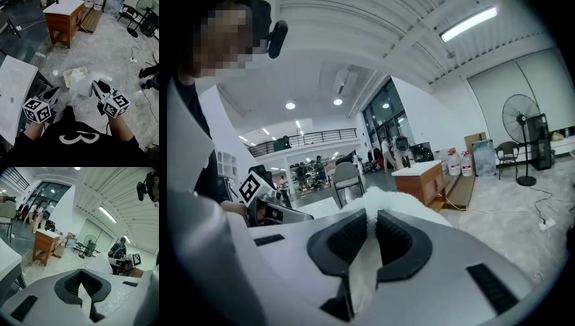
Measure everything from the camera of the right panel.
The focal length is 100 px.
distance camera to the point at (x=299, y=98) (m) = 4.4
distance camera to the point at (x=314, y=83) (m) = 3.8
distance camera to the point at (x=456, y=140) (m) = 2.3
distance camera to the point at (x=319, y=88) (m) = 4.3
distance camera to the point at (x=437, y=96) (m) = 2.4
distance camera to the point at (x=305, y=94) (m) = 4.3
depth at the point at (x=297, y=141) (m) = 5.4
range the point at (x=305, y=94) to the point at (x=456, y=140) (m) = 7.5
